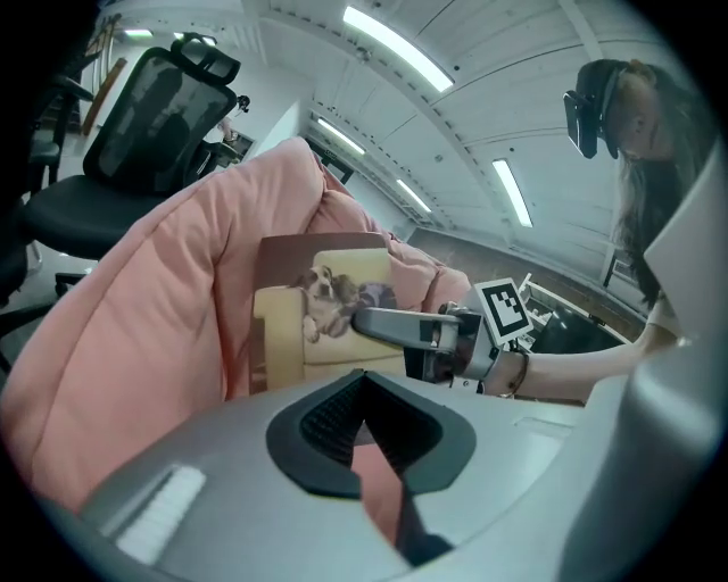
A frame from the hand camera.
Which one is closer to the lens, the spot at (430,160) or the spot at (220,350), in this image? The spot at (220,350)
Could you estimate how far the spot at (396,342) is from the camera, in metres? 0.14 m
depth of the spot at (486,349)
Measure in metres. 0.13 m
The spot at (342,160) or the spot at (407,169): which one is farther away from the camera? The spot at (342,160)
How far does the camera sit from the spot at (441,205), in metres? 4.20 m
